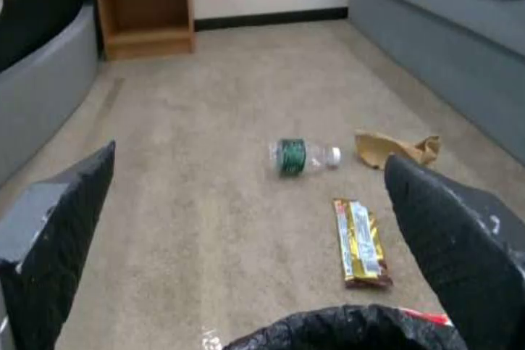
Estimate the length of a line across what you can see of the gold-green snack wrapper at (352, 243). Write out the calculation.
Actual span ≈ 7.8 cm
Endpoints: (338, 246), (378, 239)
Span in pixels = √((378 − 338)² + (246 − 239)²) = 41 px
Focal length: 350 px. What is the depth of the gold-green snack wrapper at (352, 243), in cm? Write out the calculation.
Depth = focal length × actual span ÷ span in pixels = 350 × 7.8 ÷ 41 = 66.6 cm
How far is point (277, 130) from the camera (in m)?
1.023
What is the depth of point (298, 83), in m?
1.273
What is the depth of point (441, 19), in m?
1.047
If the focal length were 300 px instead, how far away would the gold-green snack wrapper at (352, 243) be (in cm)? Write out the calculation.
Depth = focal length × actual span ÷ span in pixels = 300 × 7.8 ÷ 41 = 57.1 cm
